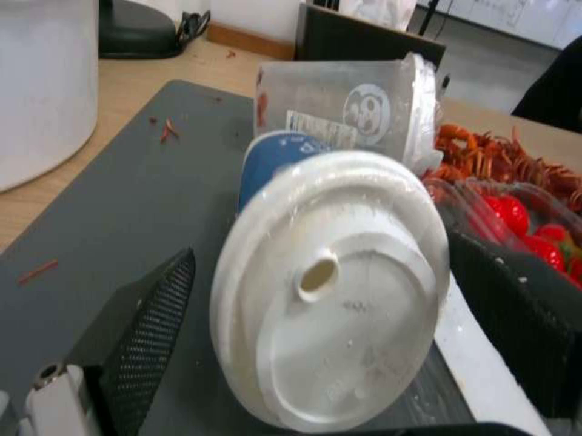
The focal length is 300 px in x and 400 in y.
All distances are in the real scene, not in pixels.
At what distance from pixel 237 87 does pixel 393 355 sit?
1.103 ft

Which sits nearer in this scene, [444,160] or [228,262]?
[228,262]

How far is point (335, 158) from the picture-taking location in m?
0.092

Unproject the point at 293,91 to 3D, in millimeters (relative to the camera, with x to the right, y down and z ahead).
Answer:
(3, -79, 241)

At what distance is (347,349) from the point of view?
0.101 meters

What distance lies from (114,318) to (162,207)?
0.428 ft

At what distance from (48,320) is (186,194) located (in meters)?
0.101

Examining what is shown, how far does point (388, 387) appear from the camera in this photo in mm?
113

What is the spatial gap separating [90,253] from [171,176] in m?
0.076

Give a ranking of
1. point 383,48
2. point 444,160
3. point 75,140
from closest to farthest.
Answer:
1. point 75,140
2. point 444,160
3. point 383,48

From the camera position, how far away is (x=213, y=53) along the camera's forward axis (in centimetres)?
45.8

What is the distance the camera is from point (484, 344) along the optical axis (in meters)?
0.171

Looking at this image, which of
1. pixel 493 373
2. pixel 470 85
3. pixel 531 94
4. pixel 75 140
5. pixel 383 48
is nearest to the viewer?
pixel 493 373

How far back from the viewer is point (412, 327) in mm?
105

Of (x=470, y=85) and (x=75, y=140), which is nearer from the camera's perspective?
(x=75, y=140)

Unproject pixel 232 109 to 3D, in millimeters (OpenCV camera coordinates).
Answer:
(-63, -92, 328)

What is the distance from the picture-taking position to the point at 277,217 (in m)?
0.087

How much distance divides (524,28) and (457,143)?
8.240 feet

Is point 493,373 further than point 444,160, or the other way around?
point 444,160

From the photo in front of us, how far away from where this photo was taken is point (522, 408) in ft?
0.487

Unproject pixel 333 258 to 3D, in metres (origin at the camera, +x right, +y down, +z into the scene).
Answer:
(0.013, 0.008, 0.086)

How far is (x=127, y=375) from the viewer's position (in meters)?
0.075

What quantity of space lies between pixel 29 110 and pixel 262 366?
18.5 centimetres
